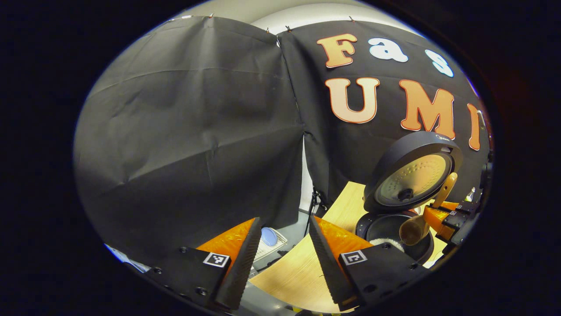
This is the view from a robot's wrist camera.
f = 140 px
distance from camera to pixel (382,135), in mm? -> 603 millimetres
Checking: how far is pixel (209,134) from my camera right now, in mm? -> 476 millimetres
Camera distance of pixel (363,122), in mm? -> 668 millimetres
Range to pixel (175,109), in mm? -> 361 millimetres
